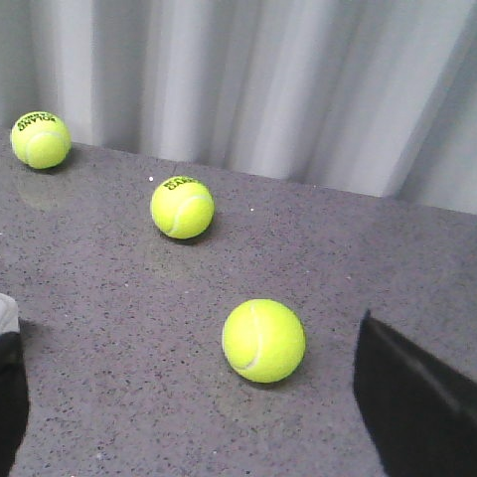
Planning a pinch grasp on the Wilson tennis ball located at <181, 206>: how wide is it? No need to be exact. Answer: 0.07 m
